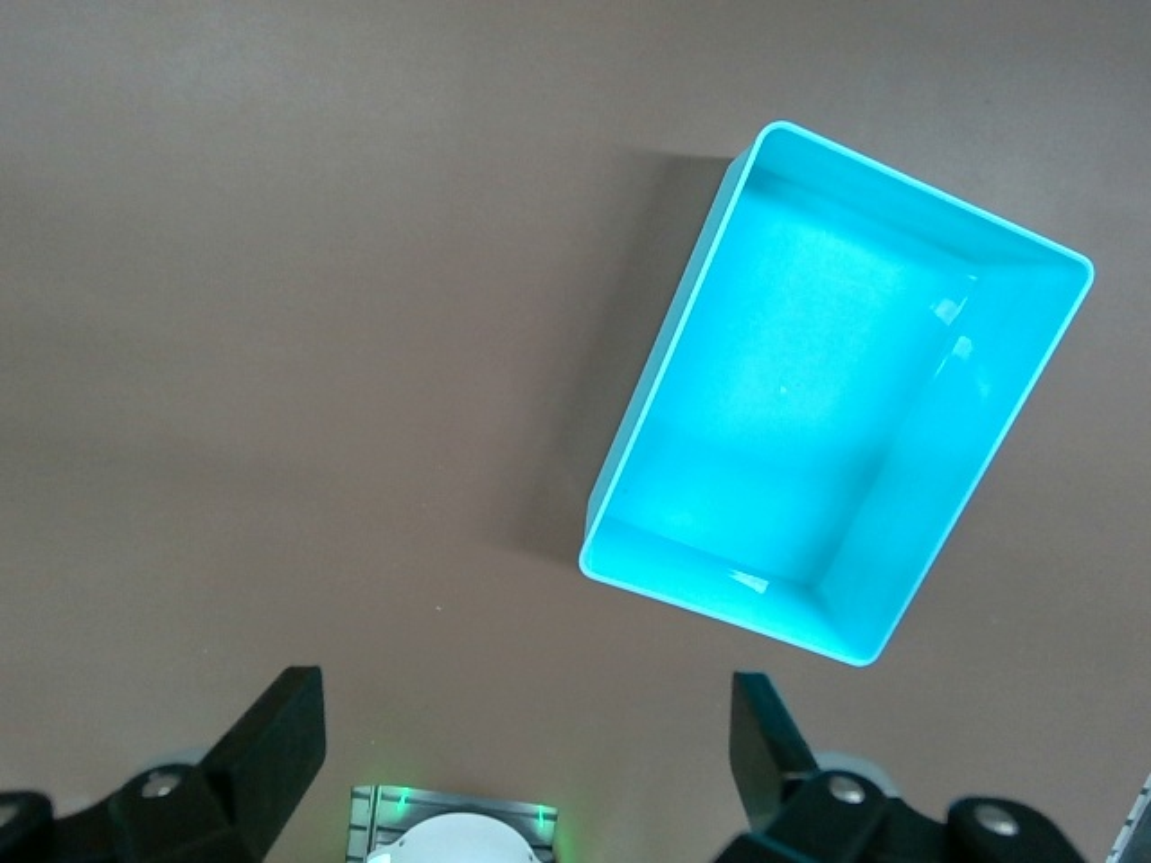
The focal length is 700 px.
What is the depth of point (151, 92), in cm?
48.5
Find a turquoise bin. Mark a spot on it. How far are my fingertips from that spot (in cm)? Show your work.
Where the fingertips would meet: at (533, 687), depth ≈ 16.4 cm
Turquoise bin: at (860, 333), depth ≈ 54.7 cm
Ahead = object depth - fingertip depth = 54.7 - 16.4 = 38.3 cm
Right of the fingertips ≈ 23.2 cm
Down from the fingertips ≈ -13.9 cm
Total distance = sqrt(ahead^2 + right^2 + down^2) = sqrt(38.3^2 + 23.2^2 + (-13.9)^2) = 46.9 cm
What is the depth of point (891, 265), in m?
0.533
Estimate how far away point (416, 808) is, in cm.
66.3
